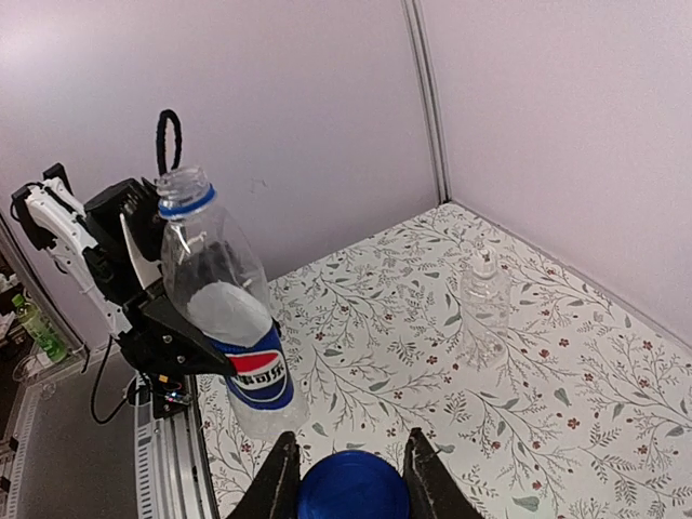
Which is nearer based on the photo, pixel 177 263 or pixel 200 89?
pixel 177 263

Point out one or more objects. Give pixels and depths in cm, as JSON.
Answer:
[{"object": "blue cap", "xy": [351, 490], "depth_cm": 8.0}, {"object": "plain bottle", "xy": [483, 297], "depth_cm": 44.2}]

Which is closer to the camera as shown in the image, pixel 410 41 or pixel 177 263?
pixel 177 263

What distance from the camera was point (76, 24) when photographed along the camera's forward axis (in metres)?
0.465

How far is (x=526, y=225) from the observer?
724 millimetres

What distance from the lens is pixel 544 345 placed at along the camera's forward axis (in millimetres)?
505

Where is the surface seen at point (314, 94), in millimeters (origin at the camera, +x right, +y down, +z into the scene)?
(-72, -349, 736)

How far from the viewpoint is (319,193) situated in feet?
2.769

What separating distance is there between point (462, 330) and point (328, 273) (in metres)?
0.333

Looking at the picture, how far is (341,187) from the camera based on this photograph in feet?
2.820

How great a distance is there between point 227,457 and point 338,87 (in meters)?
0.742

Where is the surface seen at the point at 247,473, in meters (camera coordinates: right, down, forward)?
(-0.142, 0.304, 0.447)

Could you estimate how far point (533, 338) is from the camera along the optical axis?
0.522 meters

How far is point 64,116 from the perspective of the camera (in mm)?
535

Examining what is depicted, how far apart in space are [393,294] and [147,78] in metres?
0.640

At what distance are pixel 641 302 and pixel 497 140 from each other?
0.427 metres

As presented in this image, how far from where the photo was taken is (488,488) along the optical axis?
0.360 meters

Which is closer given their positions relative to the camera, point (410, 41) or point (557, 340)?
point (557, 340)
